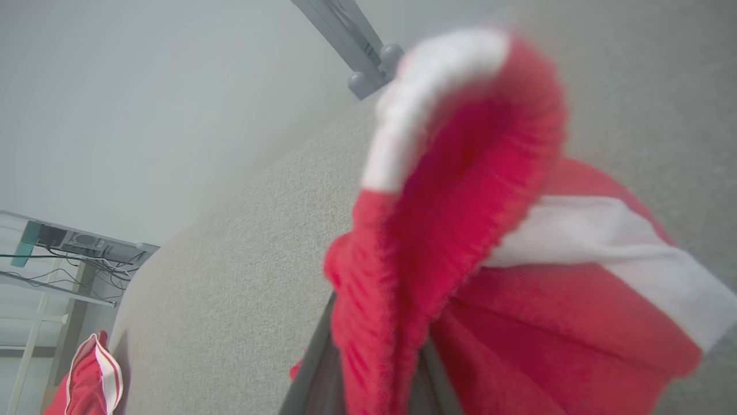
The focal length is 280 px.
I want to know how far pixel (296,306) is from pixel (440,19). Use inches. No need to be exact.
20
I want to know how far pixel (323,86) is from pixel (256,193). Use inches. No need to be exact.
13
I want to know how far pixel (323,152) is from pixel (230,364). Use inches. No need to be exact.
8
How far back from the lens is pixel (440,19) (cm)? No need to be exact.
46
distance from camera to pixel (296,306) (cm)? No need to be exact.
22
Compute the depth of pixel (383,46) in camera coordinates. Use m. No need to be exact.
0.50
